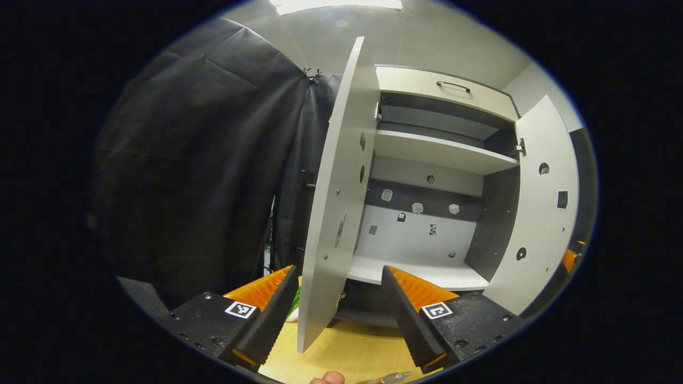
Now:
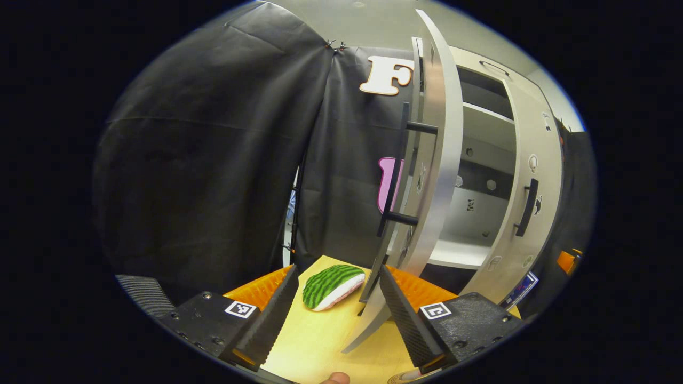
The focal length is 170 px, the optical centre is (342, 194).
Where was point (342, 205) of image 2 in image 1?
hidden
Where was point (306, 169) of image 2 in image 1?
[280, 200]
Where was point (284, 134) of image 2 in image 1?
[256, 167]
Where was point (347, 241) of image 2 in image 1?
hidden
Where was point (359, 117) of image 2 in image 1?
hidden
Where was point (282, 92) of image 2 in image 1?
[255, 125]
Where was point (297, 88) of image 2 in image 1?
[270, 121]
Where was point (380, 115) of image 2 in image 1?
hidden
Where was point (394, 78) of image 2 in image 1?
hidden
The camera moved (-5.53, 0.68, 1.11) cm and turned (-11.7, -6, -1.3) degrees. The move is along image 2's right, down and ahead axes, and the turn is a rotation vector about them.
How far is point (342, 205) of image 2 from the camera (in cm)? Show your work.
Same point in image 1: hidden, so can't triangulate
Estimated depth ≈ 74.2 cm
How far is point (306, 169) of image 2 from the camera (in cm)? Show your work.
Same point in image 1: (280, 200)
Lens distortion: small
Without the rotation = (280, 200) rotated by (11.7, 6, 1.3) degrees = (299, 164)
Parallax in x = 299 − 306 = -7 px, too small to triangulate
Estimated depth ≈ 79.0 cm
